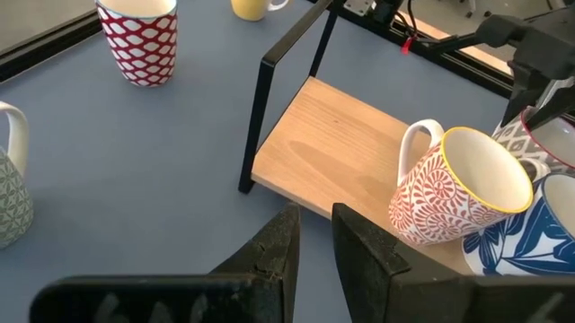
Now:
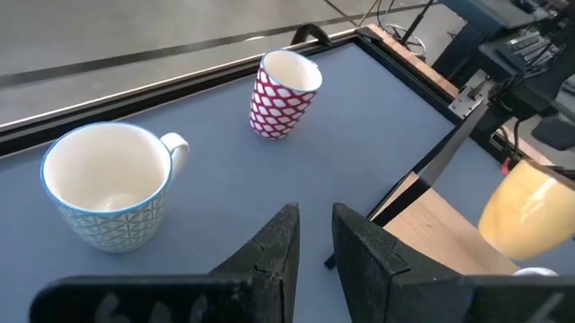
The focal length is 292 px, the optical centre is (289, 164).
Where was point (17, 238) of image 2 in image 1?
out of view
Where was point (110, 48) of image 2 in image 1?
out of view
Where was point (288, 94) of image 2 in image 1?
[138, 25]
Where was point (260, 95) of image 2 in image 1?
[112, 37]
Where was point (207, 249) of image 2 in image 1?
[105, 215]
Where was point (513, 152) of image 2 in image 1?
[413, 34]
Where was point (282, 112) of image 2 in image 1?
[145, 50]
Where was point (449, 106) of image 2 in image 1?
[344, 5]
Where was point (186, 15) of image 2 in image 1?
out of view
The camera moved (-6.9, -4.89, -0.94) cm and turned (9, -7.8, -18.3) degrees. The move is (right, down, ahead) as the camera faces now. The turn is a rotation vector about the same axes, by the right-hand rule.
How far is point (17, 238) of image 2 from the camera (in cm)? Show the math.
In image 1: out of view, so can't triangulate
Depth ≈ 26.0 cm
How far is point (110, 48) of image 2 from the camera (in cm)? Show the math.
In image 1: out of view, so can't triangulate
Depth ≈ 164.3 cm
